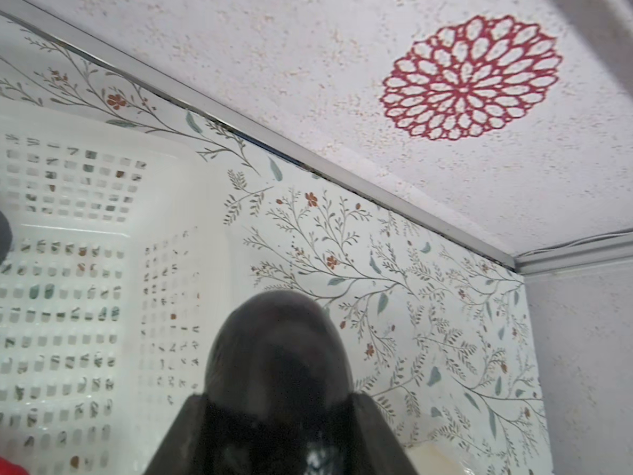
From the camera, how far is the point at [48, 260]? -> 25.9 centimeters
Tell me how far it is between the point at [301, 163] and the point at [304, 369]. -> 39.2 centimeters
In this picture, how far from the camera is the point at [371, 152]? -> 51.3 centimeters
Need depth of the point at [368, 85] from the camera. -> 40.0 centimeters
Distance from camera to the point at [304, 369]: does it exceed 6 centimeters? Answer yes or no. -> yes
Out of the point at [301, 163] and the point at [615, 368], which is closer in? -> the point at [301, 163]
